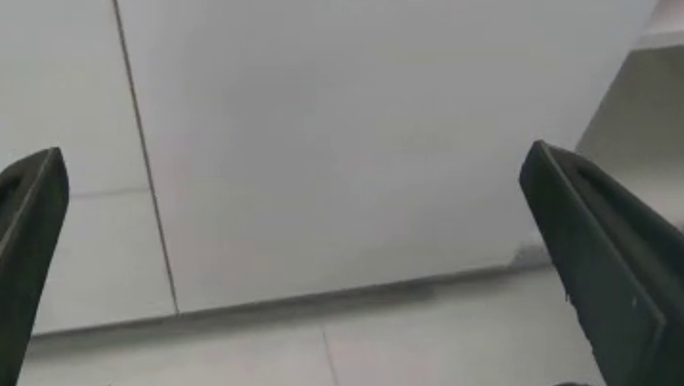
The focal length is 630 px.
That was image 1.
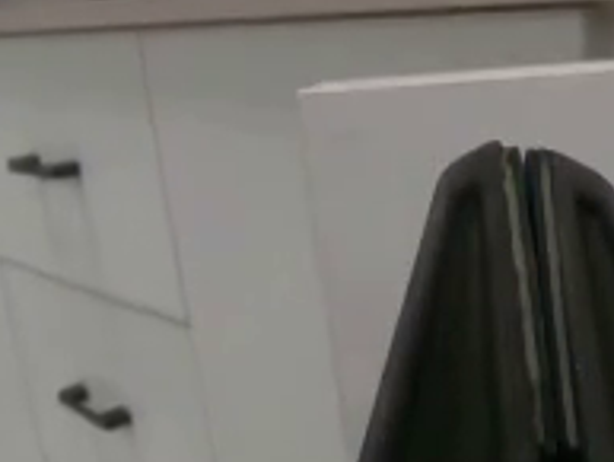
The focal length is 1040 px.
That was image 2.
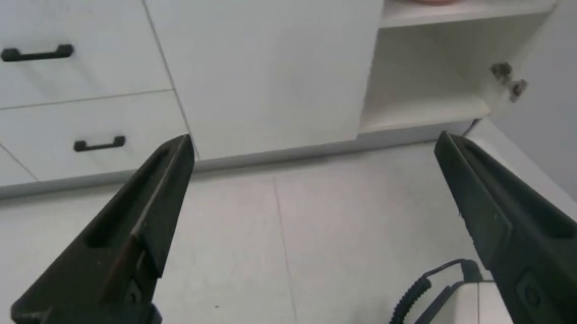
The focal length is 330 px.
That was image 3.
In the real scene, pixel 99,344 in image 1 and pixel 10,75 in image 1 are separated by 44.9 cm, point to point.
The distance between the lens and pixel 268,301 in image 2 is 68.5 cm.
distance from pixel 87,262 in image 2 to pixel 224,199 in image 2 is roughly 24.9 cm
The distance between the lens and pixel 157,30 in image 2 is 72.3 cm.
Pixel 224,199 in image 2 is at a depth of 70.3 cm.
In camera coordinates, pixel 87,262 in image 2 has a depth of 91.1 cm.
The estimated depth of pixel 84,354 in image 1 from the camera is 72.2 cm.
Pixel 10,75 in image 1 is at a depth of 37.9 cm.
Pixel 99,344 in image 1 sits 73.2 cm from the camera.
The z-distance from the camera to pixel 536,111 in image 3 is 73.6 cm.
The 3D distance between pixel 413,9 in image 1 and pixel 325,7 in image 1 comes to 6.4 cm.
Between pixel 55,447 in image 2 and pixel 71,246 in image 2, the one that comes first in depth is pixel 71,246 in image 2.
